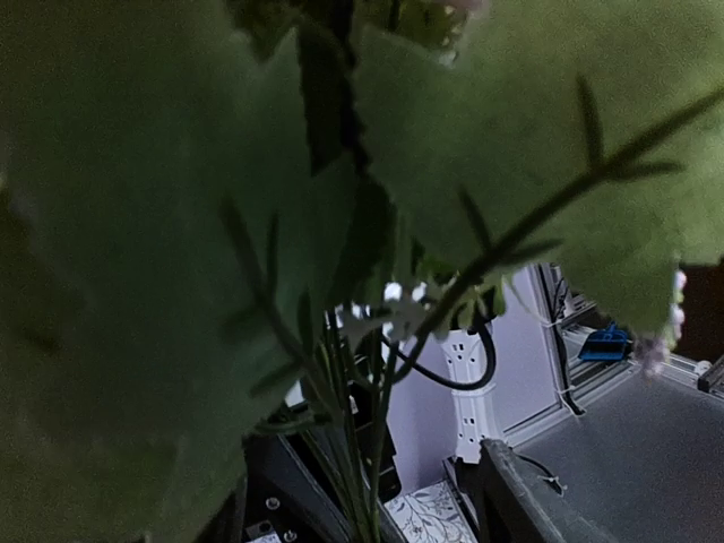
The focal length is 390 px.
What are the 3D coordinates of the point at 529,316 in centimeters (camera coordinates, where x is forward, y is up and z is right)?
(70.9, -9.8, 33.9)

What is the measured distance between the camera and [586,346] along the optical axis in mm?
861

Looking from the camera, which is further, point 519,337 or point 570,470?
point 519,337

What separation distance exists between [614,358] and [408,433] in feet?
1.76

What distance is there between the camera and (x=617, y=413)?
1.984 feet

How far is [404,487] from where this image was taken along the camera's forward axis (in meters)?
0.71

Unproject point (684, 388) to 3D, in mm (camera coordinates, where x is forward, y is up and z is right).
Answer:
(549, -243, 648)

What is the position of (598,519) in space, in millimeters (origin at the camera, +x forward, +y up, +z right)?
(401, -368, 349)

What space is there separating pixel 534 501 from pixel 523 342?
2.375 feet

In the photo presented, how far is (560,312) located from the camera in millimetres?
695

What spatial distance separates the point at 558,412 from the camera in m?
0.70

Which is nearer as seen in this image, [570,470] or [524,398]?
[570,470]

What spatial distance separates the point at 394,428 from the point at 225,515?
70.5 cm

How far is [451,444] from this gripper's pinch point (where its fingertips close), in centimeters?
73.2

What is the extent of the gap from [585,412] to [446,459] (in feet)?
1.01

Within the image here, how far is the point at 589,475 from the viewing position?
19.51 inches

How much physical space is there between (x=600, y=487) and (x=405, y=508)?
1.142ft

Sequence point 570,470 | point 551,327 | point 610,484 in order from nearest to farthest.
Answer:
1. point 610,484
2. point 570,470
3. point 551,327

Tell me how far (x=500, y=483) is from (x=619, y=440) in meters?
0.69

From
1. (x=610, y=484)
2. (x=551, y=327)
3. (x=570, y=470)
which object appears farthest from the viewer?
(x=551, y=327)

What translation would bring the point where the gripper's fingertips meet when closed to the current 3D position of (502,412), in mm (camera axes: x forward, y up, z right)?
(632, -251, 299)

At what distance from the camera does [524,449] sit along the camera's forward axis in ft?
2.11

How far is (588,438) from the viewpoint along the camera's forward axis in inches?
22.97

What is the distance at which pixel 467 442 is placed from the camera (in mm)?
472
